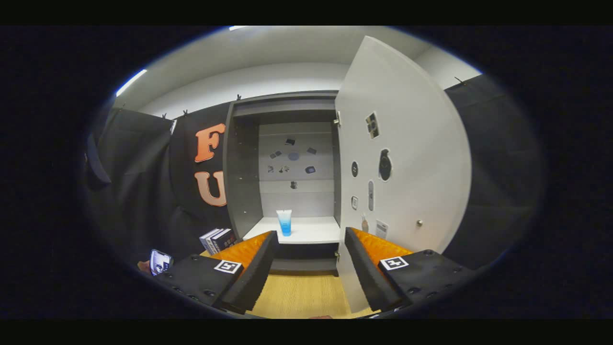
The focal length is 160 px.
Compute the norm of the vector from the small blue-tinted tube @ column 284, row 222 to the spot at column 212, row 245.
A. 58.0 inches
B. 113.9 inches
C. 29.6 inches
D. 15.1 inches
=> D. 15.1 inches
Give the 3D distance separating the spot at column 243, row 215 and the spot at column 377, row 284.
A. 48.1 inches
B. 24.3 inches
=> B. 24.3 inches
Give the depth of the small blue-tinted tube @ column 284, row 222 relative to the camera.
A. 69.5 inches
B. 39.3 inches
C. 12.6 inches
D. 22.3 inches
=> D. 22.3 inches
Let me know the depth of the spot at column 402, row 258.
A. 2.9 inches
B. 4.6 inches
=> A. 2.9 inches
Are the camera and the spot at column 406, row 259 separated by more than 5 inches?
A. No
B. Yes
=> A. No
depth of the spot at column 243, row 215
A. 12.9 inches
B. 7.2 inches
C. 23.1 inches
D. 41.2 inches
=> C. 23.1 inches
